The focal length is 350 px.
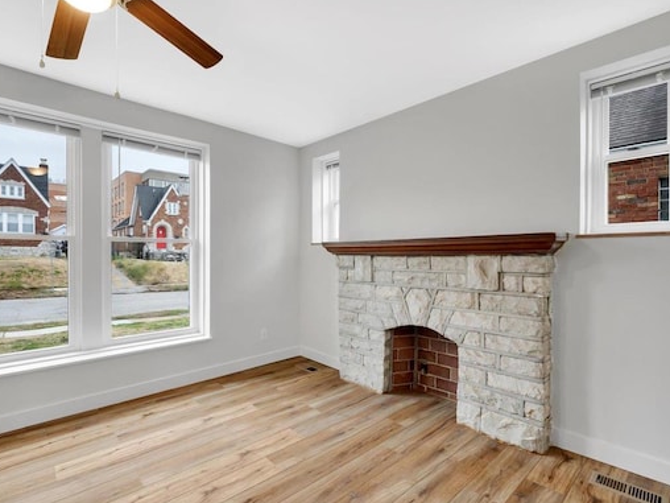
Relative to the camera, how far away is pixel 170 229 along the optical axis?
11.1 feet

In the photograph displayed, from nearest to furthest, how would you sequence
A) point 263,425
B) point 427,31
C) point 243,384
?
point 427,31 < point 263,425 < point 243,384

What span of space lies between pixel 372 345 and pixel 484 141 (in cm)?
196

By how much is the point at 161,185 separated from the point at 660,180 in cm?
378

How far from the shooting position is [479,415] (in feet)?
8.38

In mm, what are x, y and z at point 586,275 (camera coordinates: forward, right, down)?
(2282, 1568, 151)

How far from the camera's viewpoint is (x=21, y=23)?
196cm

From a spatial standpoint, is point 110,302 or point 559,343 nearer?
point 559,343

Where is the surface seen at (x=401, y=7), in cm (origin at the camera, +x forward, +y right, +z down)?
(193, 35, -132)

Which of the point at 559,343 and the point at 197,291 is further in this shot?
the point at 197,291

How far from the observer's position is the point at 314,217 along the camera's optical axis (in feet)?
13.8

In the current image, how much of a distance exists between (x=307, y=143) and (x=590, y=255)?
9.91 feet

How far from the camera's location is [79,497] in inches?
70.1

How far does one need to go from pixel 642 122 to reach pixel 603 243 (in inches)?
29.9

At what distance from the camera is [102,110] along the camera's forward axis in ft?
9.28

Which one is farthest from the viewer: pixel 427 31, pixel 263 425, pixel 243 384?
pixel 243 384

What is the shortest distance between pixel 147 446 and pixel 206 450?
1.36ft

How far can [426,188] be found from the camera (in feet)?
10.2

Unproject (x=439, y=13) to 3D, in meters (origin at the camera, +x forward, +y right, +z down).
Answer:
(2.00, 0.58, -1.32)

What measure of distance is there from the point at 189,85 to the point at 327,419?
2.82 meters

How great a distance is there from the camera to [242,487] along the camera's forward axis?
190cm

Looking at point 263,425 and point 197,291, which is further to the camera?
point 197,291

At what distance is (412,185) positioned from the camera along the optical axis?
127 inches
